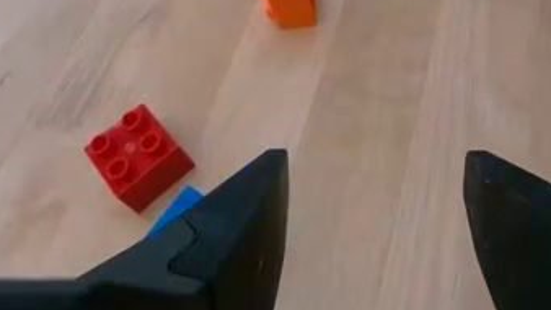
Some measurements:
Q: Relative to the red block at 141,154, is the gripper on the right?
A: yes
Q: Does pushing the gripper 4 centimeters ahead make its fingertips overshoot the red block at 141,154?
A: no
